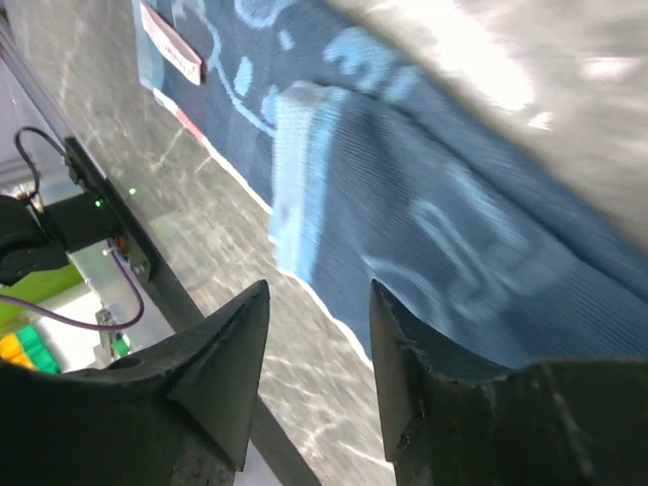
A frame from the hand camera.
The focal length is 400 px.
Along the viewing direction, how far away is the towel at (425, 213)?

It's roughly 15.4 cm from the lens.

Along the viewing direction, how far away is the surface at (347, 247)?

It's roughly 18.8 cm from the lens.

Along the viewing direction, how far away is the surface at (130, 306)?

It's roughly 69.0 cm from the lens.

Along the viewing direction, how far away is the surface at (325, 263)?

It's roughly 20.5 cm from the lens.

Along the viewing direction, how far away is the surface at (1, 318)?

It's roughly 100.3 cm from the lens.

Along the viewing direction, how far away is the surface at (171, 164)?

It's roughly 32.8 cm from the lens.

